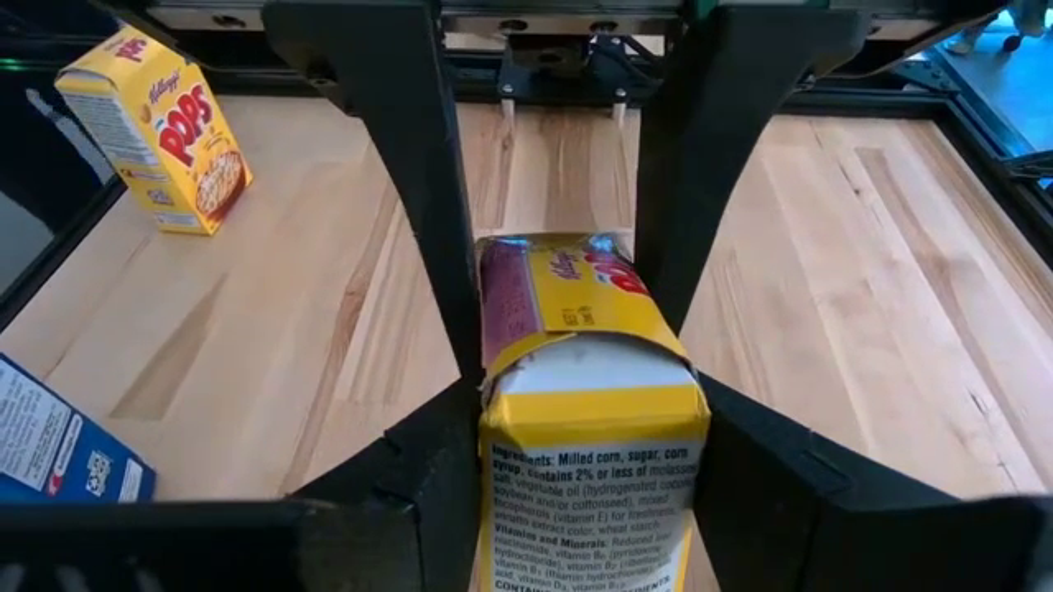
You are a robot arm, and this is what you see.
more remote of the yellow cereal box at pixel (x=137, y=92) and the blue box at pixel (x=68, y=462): The yellow cereal box
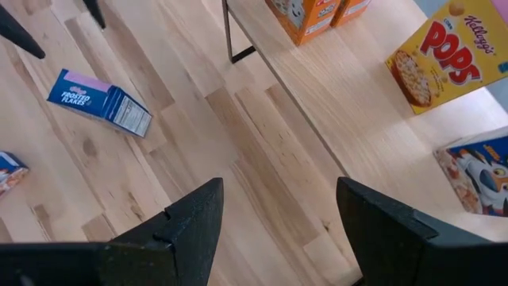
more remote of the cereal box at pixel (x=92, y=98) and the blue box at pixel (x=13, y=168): The blue box
